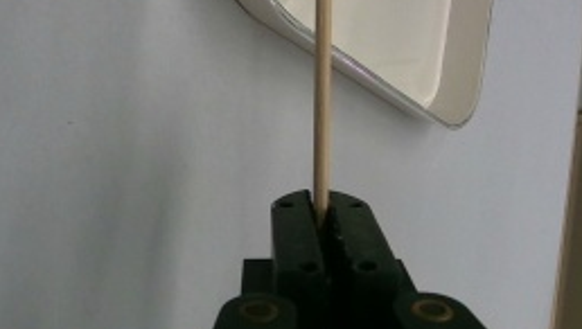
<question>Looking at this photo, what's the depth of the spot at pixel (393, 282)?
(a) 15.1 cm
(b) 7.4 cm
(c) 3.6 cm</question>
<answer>(b) 7.4 cm</answer>
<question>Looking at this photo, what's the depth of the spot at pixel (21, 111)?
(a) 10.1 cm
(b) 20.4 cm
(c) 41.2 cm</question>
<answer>(a) 10.1 cm</answer>
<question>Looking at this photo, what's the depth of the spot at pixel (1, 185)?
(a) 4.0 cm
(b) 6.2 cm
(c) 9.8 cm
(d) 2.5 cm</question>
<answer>(c) 9.8 cm</answer>
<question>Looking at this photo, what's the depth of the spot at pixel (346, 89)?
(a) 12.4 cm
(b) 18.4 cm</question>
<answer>(b) 18.4 cm</answer>
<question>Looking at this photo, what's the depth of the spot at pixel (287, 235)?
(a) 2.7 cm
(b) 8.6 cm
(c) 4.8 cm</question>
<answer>(b) 8.6 cm</answer>
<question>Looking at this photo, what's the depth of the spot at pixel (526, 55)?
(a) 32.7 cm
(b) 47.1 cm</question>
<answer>(a) 32.7 cm</answer>
